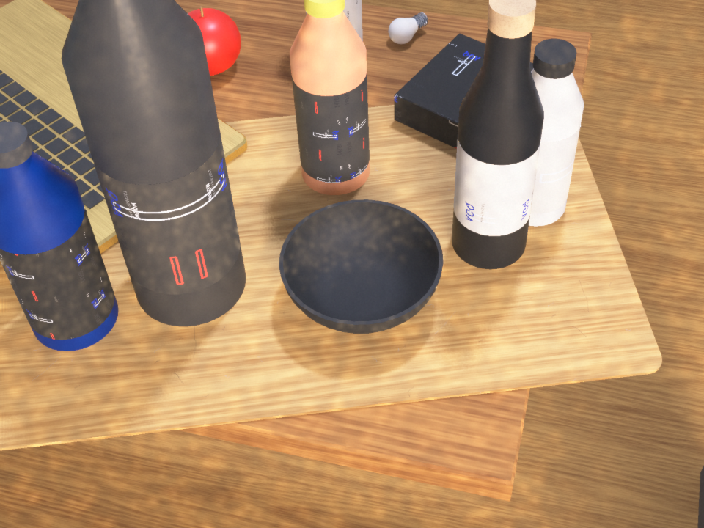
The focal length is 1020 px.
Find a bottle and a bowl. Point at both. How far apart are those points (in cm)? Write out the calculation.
Bottle: pixel (331, 100), depth ~ 79.0 cm
Bowl: pixel (361, 265), depth ~ 81.3 cm
Gap across the image ~ 13.0 cm
Depth gap = 81.3 - 79.0 = 2.3 cm
Distance = sqrt(gap across the image**2 + depth gap**2) = sqrt(13.0**2 + 2.3**2) = 13.2 cm
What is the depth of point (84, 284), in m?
0.733
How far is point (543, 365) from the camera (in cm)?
75.1
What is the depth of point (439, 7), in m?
2.345
